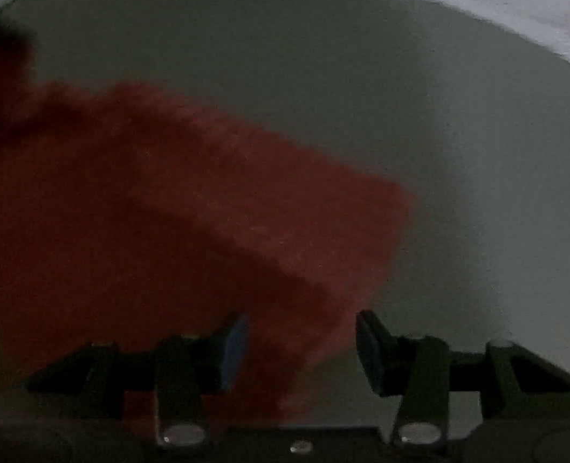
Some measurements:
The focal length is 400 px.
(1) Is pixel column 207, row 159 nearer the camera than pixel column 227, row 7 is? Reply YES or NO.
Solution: YES.
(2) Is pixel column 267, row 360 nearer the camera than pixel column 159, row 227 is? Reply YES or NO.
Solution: YES.
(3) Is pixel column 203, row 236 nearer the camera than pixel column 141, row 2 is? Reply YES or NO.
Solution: YES.
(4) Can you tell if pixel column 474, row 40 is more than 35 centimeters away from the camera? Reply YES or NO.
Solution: YES.
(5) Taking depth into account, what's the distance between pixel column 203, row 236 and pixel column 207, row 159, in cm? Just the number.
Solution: 6.7
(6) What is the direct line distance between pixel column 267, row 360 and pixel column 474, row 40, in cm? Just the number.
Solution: 48.8
